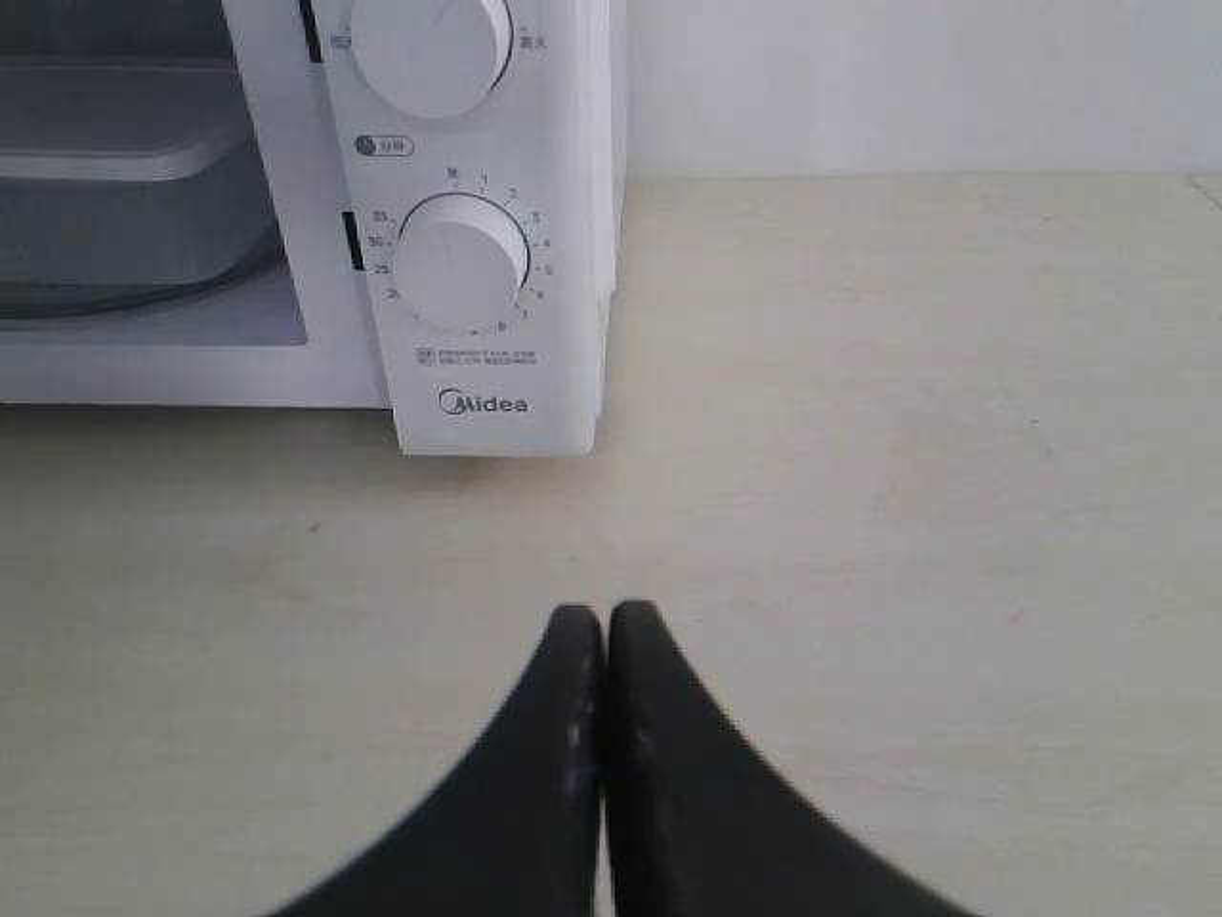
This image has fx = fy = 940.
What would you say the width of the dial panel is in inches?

1.7

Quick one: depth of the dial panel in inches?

12.6

